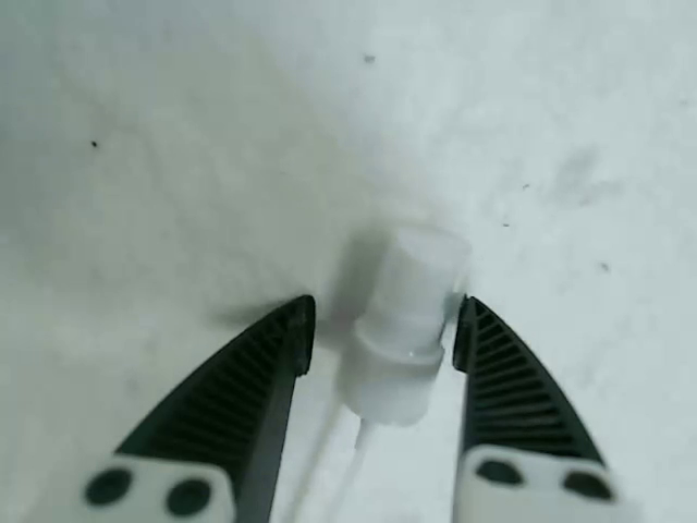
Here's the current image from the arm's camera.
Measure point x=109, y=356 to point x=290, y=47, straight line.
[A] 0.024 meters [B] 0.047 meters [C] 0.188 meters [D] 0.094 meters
[D]
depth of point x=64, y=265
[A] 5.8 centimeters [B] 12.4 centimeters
[B]
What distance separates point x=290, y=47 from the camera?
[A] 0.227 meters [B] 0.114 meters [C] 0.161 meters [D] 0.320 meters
[B]
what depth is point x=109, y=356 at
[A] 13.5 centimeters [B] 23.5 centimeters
[A]
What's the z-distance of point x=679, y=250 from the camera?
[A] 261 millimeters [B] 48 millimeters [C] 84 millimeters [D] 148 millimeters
[D]
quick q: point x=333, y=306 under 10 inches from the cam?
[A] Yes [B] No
[A]
